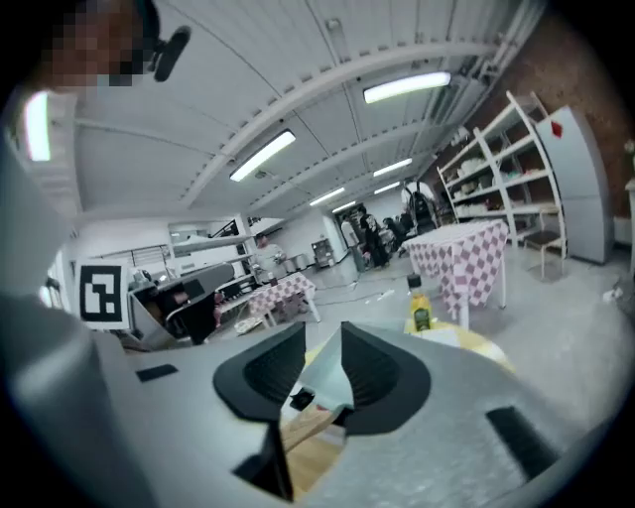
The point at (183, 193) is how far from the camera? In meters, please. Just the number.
2.22

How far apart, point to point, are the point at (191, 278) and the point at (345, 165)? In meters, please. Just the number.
4.33

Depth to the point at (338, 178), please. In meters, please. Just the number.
4.39

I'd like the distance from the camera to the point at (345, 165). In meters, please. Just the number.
3.67

